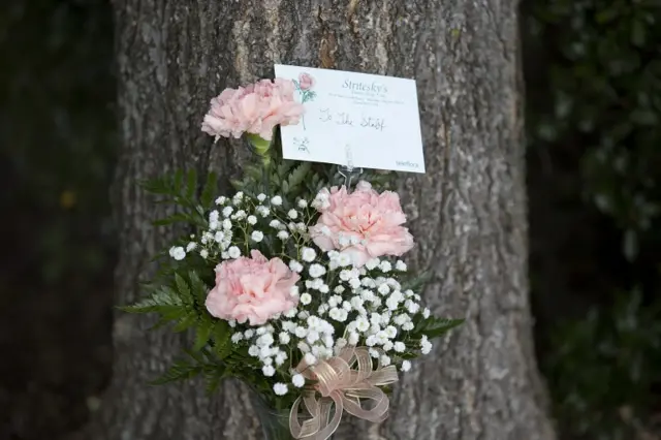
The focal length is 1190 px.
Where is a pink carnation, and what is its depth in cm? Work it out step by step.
Location: (360, 223)
Edge pixels: (315, 205), (412, 237)
Size in pixels = √((412 - 315)² + (237 - 205)²) = 102 px
Real size ≈ 6.2 cm
Distance = focal length · real size / size in pixels = 1190 · 6.2 / 102 = 72.3 cm
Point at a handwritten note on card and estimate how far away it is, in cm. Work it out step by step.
Location: (354, 120)
Edge pixels: (276, 75), (421, 137)
Size in pixels = √((421 - 276)² + (137 - 75)²) = 158 px
Real size ≈ 10.5 cm
Distance = focal length · real size / size in pixels = 1190 · 10.5 / 158 = 79.1 cm
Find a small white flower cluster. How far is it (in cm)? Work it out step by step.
Location: (318, 291)
Edge pixels: (209, 215), (409, 362)
Size in pixels = √((409 - 209)² + (362 - 215)²) = 248 px
Real size ≈ 15.1 cm
Distance = focal length · real size / size in pixels = 1190 · 15.1 / 248 = 72.5 cm
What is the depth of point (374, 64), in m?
0.833
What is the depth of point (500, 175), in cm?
90.5
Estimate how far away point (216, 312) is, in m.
0.693
